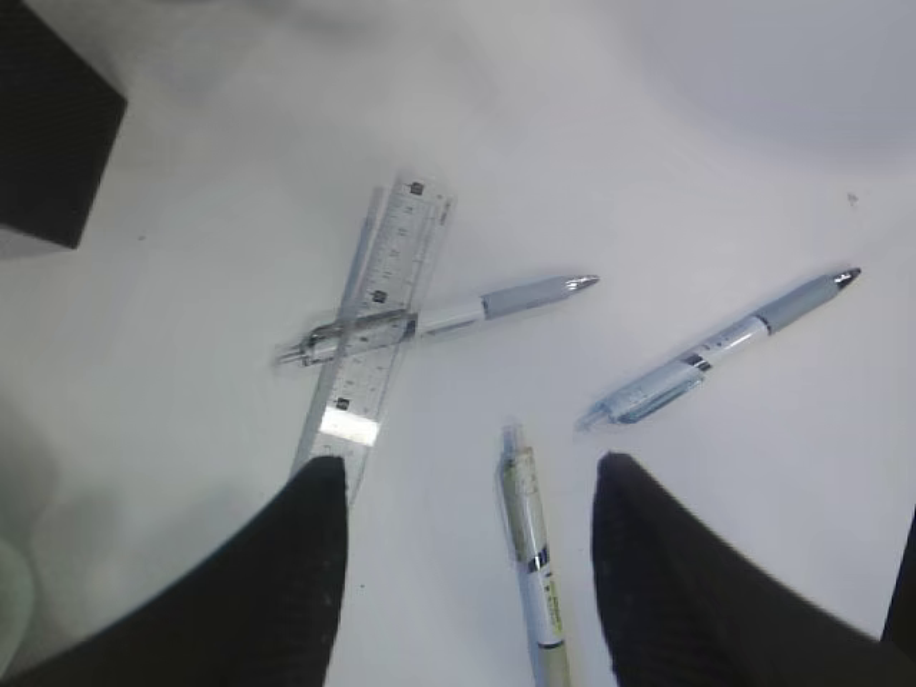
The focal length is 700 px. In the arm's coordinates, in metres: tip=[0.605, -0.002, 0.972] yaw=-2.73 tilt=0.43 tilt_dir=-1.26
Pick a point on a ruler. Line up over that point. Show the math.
Ruler: pixel (405, 225)
Spot straight below the gripper: (445, 415)
Offset right in the image ~ -0.020 m
Offset up in the image ~ 0.087 m
Image right, in the arm's axes = (cos(yaw), sin(yaw)) = (cos(-2.73), sin(-2.73)) = (-0.916, -0.400)
Image up, in the arm's axes = (-sin(yaw), cos(yaw)) = (0.400, -0.916)
Move = offset right * image right + offset up * image up = -0.020 * (-0.916, -0.400) + 0.087 * (0.400, -0.916) = (0.053, -0.072) m
Goal = tip + move = (0.605, -0.002) + (0.053, -0.072) = (0.658, -0.074) m
Length of the move = sqrt(0.053**2 + (-0.072)**2) = 0.089 m
Lined up before moving (within 0.02 m)? 0.089 >= 0.02, so no
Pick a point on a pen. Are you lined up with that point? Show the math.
Pen: pixel (647, 394)
Spot straight below the gripper: (445, 415)
Offset right in the image ~ 0.091 m
Offset up in the image ~ 0.011 m
Image right, in the arm's axes = (cos(yaw), sin(yaw)) = (cos(-2.73), sin(-2.73)) = (-0.916, -0.400)
Image up, in the arm's axes = (-sin(yaw), cos(yaw)) = (0.400, -0.916)
Move = offset right * image right + offset up * image up = 0.091 * (-0.916, -0.400) + 0.011 * (0.400, -0.916) = (-0.079, -0.046) m
Goal = tip + move = (0.605, -0.002) + (-0.079, -0.046) = (0.526, -0.048) m
Length of the move = sqrt((-0.079)**2 + (-0.046)**2) = 0.091 m
Lined up (within 0.02 m)? 0.091 >= 0.02, so no
